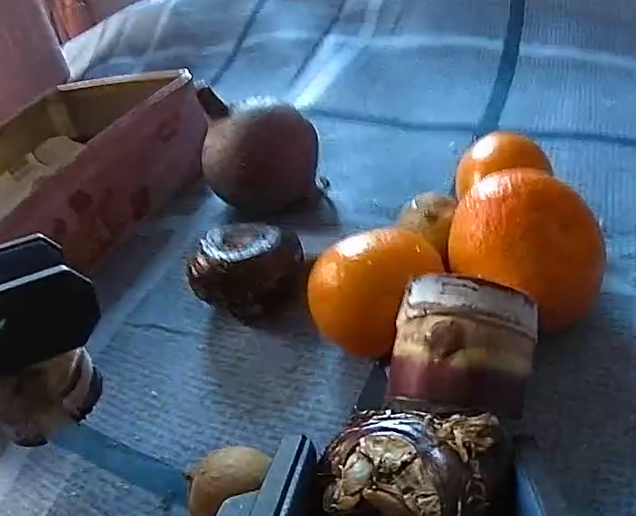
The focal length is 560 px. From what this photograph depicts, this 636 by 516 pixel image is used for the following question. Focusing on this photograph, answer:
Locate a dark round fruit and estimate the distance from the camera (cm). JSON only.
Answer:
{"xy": [412, 502], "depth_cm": 9.1}

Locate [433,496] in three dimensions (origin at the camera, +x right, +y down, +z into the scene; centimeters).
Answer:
(2.0, 4.2, 9.0)

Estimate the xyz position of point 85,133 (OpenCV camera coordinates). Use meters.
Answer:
(-0.162, -0.087, 0.358)

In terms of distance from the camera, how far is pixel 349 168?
0.252 metres

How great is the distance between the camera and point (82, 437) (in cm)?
15.8

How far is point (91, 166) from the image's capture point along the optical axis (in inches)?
8.93

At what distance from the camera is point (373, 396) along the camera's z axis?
0.151 metres

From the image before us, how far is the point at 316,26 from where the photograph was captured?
393mm

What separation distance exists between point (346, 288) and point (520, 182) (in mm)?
57

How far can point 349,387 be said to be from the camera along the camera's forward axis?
15.5 cm

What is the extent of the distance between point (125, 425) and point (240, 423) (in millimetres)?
38

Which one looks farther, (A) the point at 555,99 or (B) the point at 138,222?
(A) the point at 555,99

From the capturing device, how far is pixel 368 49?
356mm

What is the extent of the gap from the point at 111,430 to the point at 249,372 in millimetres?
47

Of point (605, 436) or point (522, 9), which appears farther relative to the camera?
point (522, 9)

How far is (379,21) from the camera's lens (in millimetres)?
375

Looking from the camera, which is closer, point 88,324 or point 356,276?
point 88,324

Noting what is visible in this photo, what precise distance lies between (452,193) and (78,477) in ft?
0.574
